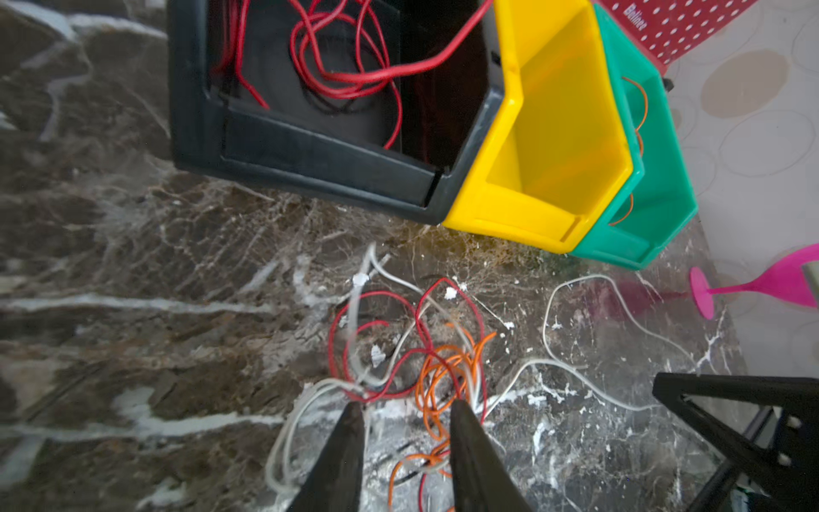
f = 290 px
1. Identify whether the marble is left or right of the gripper in the image.
A. right
B. left
B. left
2. What distance along the pointing axis separates the jaws from the yellow bin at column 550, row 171?
A. 11.2cm
B. 16.9cm
C. 25.7cm
B. 16.9cm
3. how much do we shift the wrist sideways to center the fingers on the yellow bin
A. left 11.5cm
B. right 11.5cm
B. right 11.5cm
4. How far is the yellow bin from the tool's pointing line, up or down, in the wrist camera image?
A. up 4.1cm
B. down 4.1cm
A. up 4.1cm
5. How far does the arm still need to advance before the fingertips are even with the marble?
A. 2.0cm
B. 0.5cm
C. 1.0cm
D. 3.8cm
D. 3.8cm
